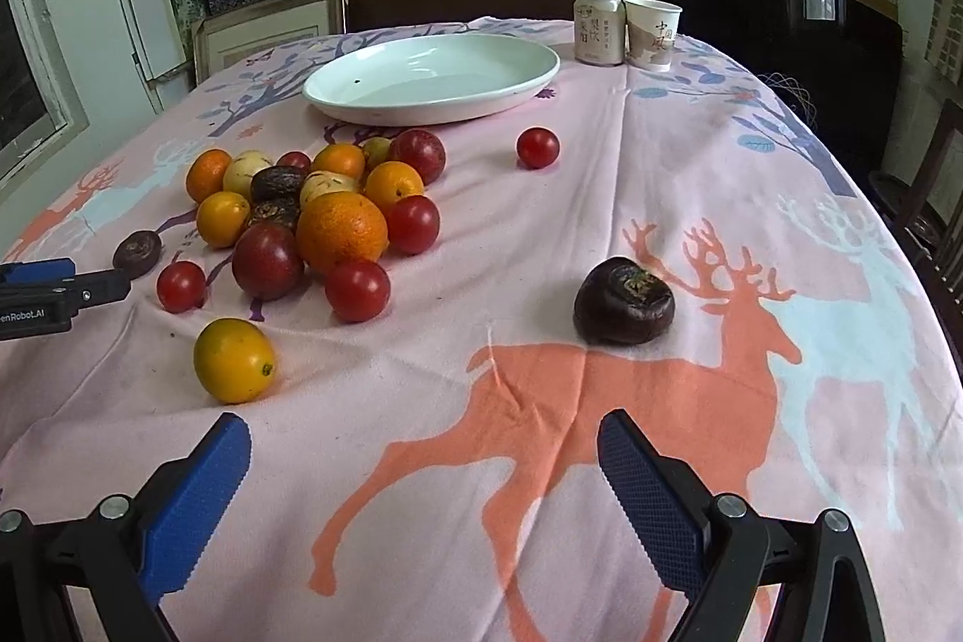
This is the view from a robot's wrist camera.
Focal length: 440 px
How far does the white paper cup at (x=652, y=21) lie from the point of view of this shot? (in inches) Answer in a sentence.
The range from the camera to the white paper cup at (x=652, y=21) is 14.5 in.
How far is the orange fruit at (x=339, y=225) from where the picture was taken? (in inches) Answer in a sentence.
From the viewpoint of this photo, the orange fruit at (x=339, y=225) is 8.0 in away.
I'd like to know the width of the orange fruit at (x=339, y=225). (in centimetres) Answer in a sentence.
The estimated width of the orange fruit at (x=339, y=225) is 4.5 cm.
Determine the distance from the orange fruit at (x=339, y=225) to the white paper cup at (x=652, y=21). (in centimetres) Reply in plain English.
Straight-line distance, the orange fruit at (x=339, y=225) to the white paper cup at (x=652, y=21): 43.6 cm.
